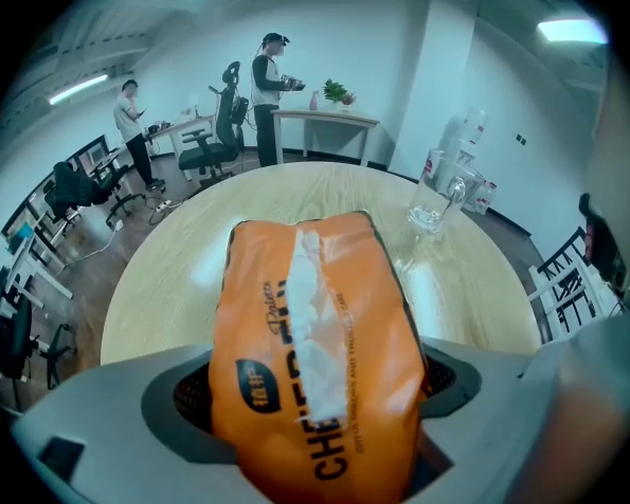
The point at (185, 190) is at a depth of 5 feet.
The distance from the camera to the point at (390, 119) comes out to 5 feet.
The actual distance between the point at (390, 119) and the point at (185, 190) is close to 9 feet.
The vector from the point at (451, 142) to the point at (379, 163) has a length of 3 feet.
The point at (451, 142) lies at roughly 5 feet from the camera.
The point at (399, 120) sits 5 feet from the camera.
